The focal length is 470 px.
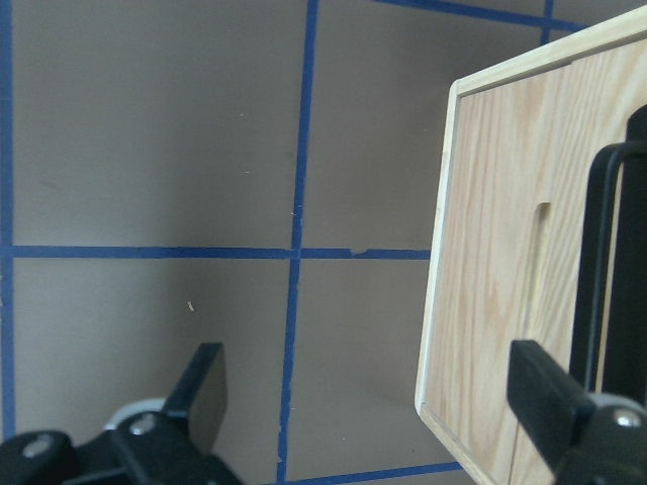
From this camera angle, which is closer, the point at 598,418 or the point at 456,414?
the point at 598,418

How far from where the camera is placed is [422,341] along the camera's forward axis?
0.48 meters

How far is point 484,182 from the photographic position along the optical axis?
0.39m

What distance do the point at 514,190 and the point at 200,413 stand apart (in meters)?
0.30

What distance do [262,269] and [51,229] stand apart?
175 mm

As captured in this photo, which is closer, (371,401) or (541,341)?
(541,341)

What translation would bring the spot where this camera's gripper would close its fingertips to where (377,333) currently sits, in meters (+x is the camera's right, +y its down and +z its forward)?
(0.034, 0.053, 0.308)

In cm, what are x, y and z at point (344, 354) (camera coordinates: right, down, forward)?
(1.2, 11.1, 46.2)

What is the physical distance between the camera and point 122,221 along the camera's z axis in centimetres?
39.7

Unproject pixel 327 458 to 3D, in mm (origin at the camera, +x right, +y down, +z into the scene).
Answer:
(-5, 219, 475)

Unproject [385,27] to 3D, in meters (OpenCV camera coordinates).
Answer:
(0.048, -0.192, 0.425)

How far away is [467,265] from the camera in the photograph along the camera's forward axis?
0.41 m

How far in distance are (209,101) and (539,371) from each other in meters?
0.35

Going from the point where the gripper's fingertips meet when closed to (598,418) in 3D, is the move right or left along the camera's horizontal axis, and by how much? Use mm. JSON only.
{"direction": "right", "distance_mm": 47}

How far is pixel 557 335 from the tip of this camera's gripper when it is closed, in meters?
0.20

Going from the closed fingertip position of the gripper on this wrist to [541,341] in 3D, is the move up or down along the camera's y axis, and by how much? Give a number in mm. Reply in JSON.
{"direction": "down", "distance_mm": 29}

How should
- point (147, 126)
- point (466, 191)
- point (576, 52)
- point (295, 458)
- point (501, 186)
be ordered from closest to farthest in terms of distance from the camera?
point (576, 52) < point (501, 186) < point (147, 126) < point (466, 191) < point (295, 458)

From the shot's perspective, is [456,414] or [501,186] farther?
[456,414]

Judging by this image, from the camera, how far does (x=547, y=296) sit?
1.035 feet

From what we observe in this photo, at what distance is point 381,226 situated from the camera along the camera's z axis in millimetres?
452

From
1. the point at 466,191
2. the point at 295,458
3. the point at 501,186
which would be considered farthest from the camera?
the point at 295,458

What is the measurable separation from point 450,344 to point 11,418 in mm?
385

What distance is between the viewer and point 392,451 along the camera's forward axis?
49.2 centimetres

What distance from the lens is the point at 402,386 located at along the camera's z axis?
483 mm

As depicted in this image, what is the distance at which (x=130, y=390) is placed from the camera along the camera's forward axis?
419 millimetres

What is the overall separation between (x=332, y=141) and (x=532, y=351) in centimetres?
32.2

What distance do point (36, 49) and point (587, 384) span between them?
0.44 metres
